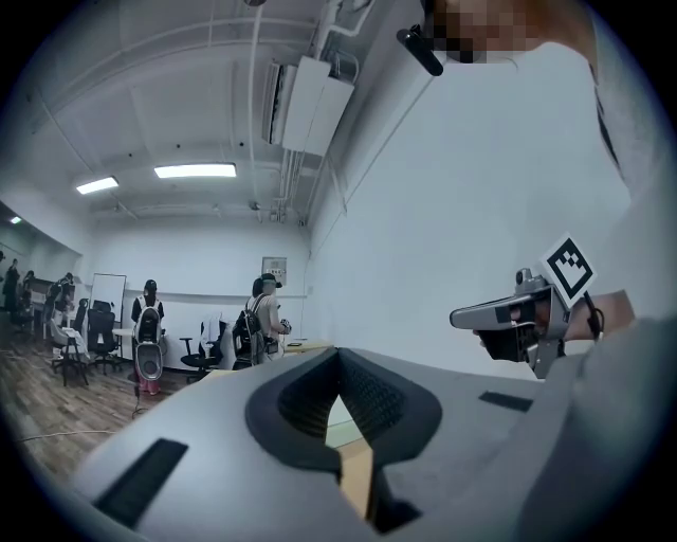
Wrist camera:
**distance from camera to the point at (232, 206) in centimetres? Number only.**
255

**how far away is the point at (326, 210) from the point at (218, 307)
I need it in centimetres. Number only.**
252

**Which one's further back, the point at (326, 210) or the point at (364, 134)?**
point at (326, 210)

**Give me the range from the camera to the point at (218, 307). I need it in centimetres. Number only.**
245

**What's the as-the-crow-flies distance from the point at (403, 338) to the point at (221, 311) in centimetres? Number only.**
297

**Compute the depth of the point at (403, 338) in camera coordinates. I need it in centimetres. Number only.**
78

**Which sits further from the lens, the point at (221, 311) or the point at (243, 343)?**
point at (221, 311)

